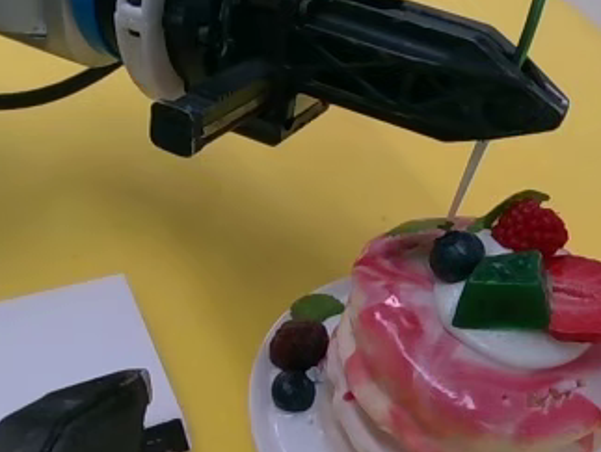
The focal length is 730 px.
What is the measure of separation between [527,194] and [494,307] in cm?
3.9

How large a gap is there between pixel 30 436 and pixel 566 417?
0.14 m

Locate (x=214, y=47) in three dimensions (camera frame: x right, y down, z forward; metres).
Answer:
(-0.022, -0.046, 0.197)

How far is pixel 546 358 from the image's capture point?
0.569ft

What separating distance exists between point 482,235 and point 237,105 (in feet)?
0.24

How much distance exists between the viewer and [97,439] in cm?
8.2

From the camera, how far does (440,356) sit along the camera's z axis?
0.579 feet

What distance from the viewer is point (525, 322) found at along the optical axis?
0.569 feet

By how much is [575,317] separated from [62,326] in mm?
162

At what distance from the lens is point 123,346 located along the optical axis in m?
0.24

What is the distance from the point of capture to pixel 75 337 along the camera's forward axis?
0.24m

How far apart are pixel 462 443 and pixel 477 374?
0.69 inches

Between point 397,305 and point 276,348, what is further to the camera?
point 276,348

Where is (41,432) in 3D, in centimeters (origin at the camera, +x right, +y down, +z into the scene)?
(-2.7, 2.1, 7.4)

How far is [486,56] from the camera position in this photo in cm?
17.8

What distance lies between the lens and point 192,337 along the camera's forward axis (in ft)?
0.83

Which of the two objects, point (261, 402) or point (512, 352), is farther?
point (261, 402)

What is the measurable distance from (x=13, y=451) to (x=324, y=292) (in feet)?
0.62

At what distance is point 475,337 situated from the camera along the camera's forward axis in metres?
0.18

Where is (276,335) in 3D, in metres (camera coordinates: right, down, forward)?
(-0.008, 0.035, 0.232)
